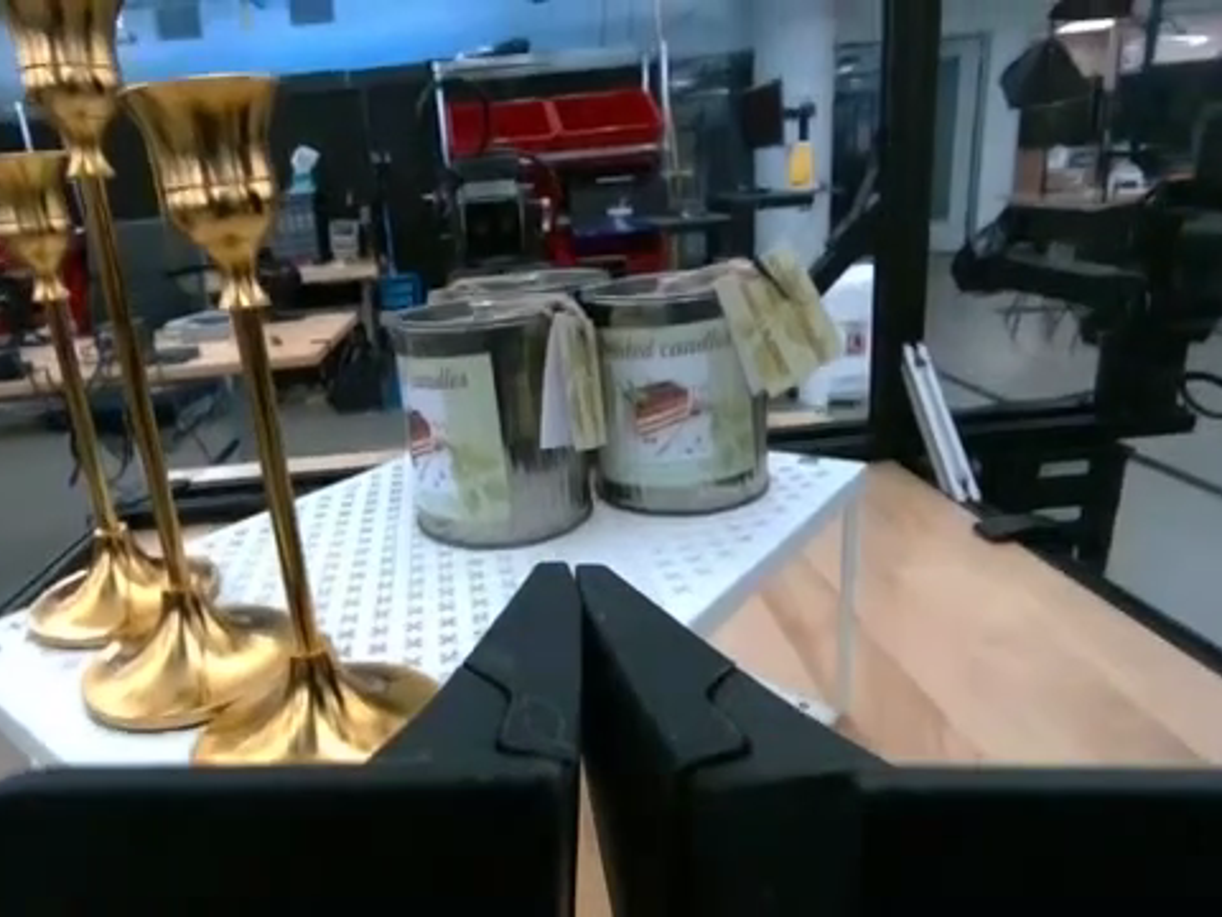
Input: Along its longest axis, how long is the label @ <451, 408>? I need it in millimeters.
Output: Roughly 65 millimeters
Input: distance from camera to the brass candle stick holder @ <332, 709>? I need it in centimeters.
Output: Roughly 19.8 centimeters
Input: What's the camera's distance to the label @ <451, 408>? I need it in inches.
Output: Roughly 12.3 inches
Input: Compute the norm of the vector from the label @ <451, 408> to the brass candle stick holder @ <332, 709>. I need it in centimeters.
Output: Roughly 14.1 centimeters
